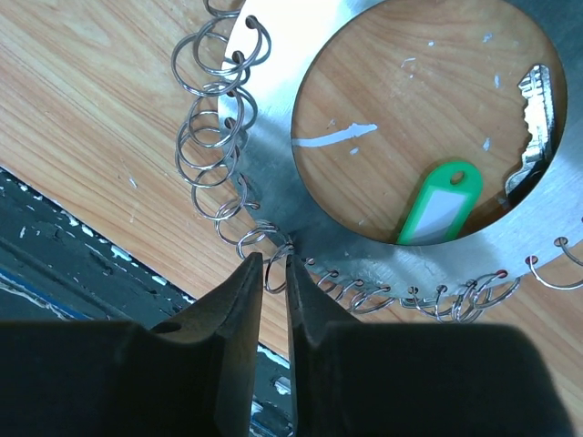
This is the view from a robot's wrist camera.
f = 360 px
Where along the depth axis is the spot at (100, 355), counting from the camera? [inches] 1.2 inches.
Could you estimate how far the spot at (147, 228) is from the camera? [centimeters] 16.4 centimeters.
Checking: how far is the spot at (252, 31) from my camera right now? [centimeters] 11.3 centimeters.
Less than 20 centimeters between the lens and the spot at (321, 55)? Yep.
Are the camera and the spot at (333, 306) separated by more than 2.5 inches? Yep.
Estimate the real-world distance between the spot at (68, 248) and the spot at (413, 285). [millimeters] 168 millimeters.
